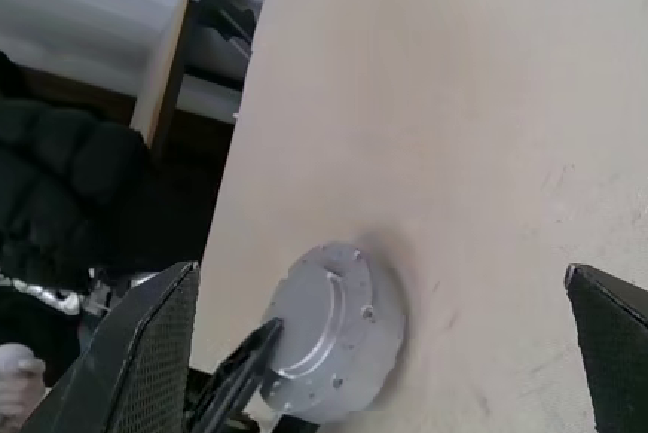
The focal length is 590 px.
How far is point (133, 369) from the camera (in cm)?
7.3
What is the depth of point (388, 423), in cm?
26.5
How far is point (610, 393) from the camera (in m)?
0.088
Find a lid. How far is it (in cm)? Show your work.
Pixel: (329, 322)
Edges: (300, 419), (363, 250)
Size in the image = sqrt((363 - 300)^2 + (419 - 250)^2) = 180 px
Physical size: about 8.5 cm
Distance = focal length * physical size / size in the image = 590 * 8.5 / 180 = 27.9 cm
